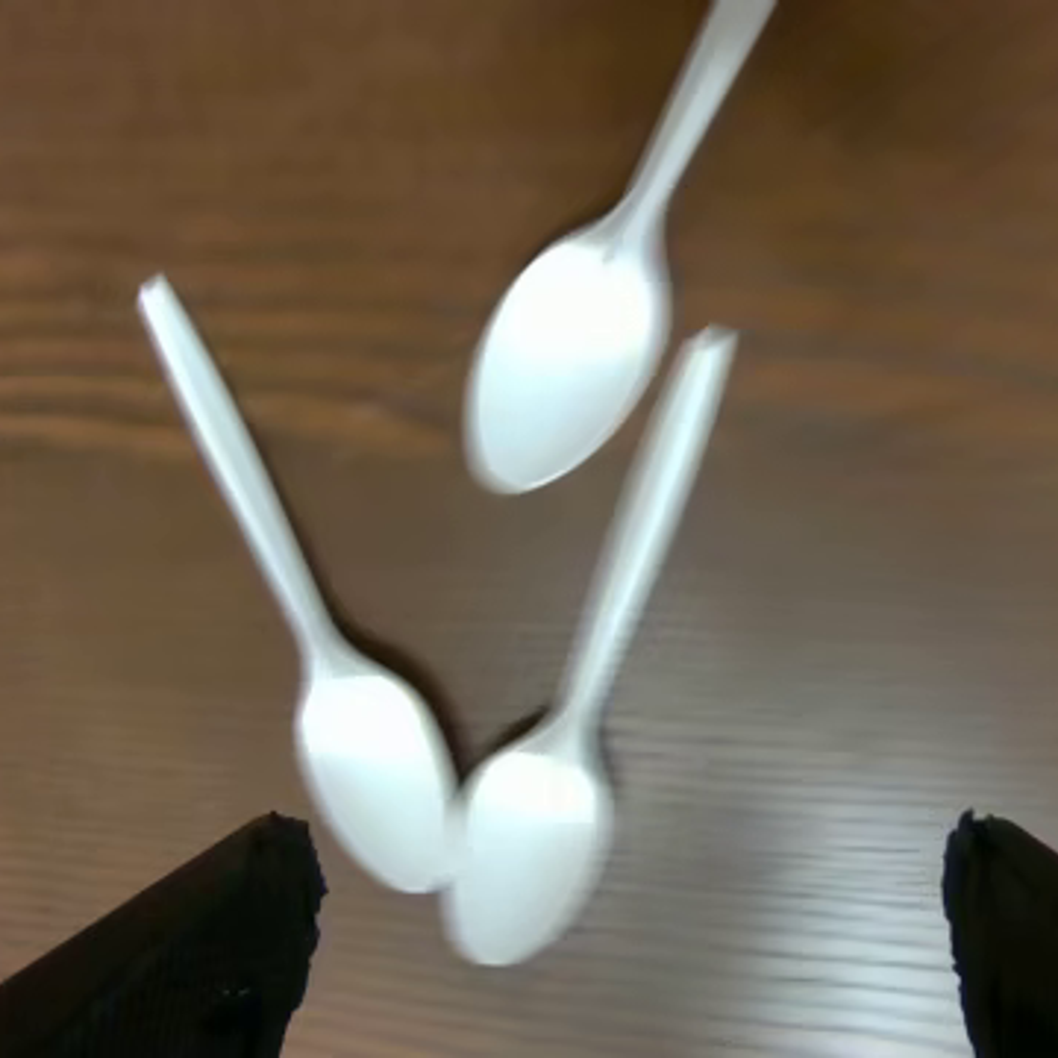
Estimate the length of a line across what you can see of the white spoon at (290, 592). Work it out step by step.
Actual size ≈ 16.7 cm
Edge pixels: (141, 295), (437, 886)
Apparent size = √((437 - 141)² + (886 - 295)²) = 661 px
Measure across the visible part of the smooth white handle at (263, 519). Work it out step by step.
Actual size ≈ 10.6 cm
Edge pixels: (145, 282), (334, 660)
Apparent size = √((334 - 145)² + (660 - 282)²) = 423 px
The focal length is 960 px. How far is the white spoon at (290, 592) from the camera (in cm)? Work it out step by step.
Depth = focal length × actual size / apparent size = 960 × 16.7 / 661 = 24.3 cm
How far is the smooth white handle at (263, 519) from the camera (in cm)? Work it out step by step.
Depth = focal length × actual size / apparent size = 960 × 10.6 / 423 = 24.1 cm
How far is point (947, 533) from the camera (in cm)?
22.5
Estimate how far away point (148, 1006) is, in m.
0.066
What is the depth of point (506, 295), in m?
0.221
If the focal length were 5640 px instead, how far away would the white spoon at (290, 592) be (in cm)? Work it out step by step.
Depth = focal length × actual size / apparent size = 5640 × 16.7 / 661 = 142.5 cm
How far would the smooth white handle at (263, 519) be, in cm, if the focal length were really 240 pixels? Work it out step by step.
Depth = focal length × actual size / apparent size = 240 × 10.6 / 423 = 6.0 cm
